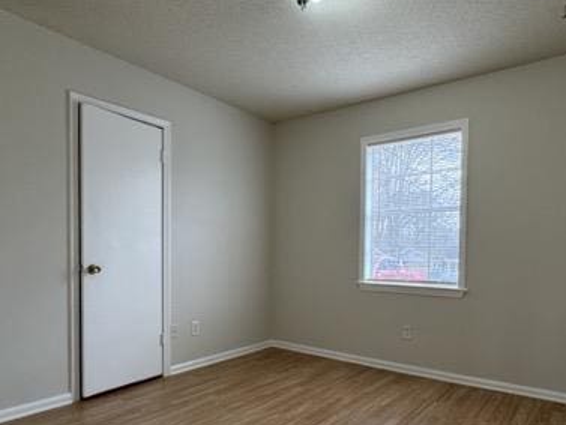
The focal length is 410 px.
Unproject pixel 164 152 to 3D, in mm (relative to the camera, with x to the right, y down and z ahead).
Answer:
(-986, -485, 3785)

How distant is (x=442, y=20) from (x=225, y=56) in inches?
63.2

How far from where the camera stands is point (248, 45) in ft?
10.5

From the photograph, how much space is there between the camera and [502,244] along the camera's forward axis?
3.08 meters

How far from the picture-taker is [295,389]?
125 inches

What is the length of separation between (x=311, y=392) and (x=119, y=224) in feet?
6.62

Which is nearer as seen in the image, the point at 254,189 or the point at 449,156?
the point at 449,156

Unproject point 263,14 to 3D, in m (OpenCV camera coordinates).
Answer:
(-0.09, -1.22, 2.79)

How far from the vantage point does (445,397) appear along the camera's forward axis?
2869 millimetres

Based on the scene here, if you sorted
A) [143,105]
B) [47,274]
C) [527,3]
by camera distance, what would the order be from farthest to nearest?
[143,105], [47,274], [527,3]

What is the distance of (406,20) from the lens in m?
2.71

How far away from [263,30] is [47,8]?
4.34 feet

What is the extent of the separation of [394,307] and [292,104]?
2.27m

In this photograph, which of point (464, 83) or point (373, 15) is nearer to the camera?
point (373, 15)

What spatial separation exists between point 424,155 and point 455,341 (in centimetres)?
169

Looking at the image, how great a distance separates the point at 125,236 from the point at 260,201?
5.35ft

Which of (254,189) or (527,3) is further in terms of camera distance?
(254,189)

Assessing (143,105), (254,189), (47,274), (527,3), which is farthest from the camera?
(254,189)

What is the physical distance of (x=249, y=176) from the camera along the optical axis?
462 centimetres

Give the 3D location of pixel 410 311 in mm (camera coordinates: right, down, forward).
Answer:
(1182, 916, 3558)

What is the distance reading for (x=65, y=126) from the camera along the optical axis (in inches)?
126

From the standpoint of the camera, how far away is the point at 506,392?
2884 millimetres

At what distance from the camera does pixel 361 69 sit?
3.45 meters
